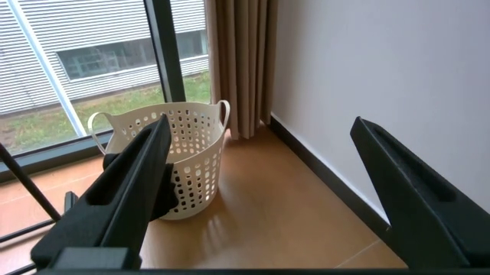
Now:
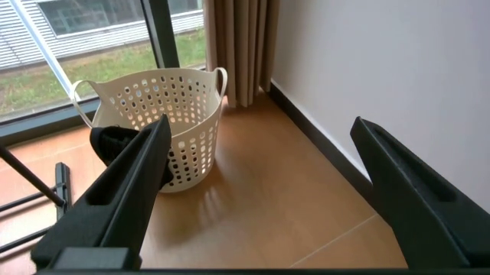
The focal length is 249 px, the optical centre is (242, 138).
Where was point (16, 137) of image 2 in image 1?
[30, 168]
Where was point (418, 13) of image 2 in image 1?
[395, 49]
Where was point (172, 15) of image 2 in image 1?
[180, 59]
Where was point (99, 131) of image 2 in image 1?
[112, 156]
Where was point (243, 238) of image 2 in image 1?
[247, 265]
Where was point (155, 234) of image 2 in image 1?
[158, 262]
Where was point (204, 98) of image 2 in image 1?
[209, 129]
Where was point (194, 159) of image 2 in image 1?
[199, 185]
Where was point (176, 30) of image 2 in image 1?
[183, 73]
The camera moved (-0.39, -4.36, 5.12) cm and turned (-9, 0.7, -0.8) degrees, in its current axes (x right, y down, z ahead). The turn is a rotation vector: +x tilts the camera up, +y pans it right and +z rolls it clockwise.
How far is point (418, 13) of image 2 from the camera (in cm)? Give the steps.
Match in image 1: (395, 49)
Lens distortion: small
Without the rotation = (395, 49) rotated by (9, -0.7, 0.8) degrees = (403, 5)
Disparity in x = 403 − 418 = -15 px
Pixels from centre = 403 − 242 = 161 px
Depth = (focal length × move right − pixels from centre × move ahead) / disparity = (249 × (-0.39) − 161 × 5.12) / (-15) = (-97.11 − 824.32) / (-15) = -921.43 / (-15) = 61.4 cm
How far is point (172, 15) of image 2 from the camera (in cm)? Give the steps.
Match in image 1: (180, 59)
Lens distortion: small
Without the rotation = (180, 59) rotated by (9, -0.7, 0.8) degrees = (174, 12)
Disparity in y = 12 − 15 = -3 px, too small to triangulate
Depth by eye ≈ 103.6 cm
